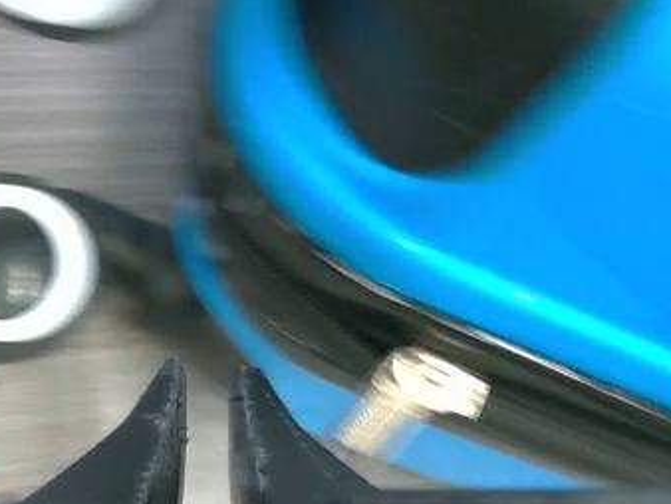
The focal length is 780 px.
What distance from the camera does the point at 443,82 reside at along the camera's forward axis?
0.398 ft

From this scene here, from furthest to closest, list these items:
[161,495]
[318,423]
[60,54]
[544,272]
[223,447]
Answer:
1. [60,54]
2. [223,447]
3. [318,423]
4. [544,272]
5. [161,495]

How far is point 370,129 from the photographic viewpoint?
0.458ft

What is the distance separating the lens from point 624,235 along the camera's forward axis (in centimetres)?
13.8

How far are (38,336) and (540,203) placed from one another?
184 millimetres

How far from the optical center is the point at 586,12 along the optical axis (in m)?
0.103

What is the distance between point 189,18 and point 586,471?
9.34 inches

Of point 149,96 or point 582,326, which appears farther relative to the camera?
point 149,96

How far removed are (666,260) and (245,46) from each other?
8.4cm

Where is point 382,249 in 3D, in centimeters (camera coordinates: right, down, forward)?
(0.8, 0.0, 15.1)

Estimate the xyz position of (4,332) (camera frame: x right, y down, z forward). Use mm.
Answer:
(-112, 27, 252)

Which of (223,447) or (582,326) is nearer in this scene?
(582,326)

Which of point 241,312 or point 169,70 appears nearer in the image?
point 241,312

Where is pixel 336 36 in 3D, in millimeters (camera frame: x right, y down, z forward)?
(0, -36, 135)

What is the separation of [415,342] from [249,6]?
2.99 inches

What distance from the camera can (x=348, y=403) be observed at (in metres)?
0.188

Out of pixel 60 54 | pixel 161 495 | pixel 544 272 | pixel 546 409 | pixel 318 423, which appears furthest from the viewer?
pixel 60 54

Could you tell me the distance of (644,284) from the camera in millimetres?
147

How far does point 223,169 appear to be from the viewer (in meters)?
0.164

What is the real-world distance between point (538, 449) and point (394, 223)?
0.072m

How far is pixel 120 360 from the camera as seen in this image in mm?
264

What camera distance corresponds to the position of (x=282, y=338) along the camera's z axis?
0.593ft

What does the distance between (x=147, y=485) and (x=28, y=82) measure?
24.3 cm
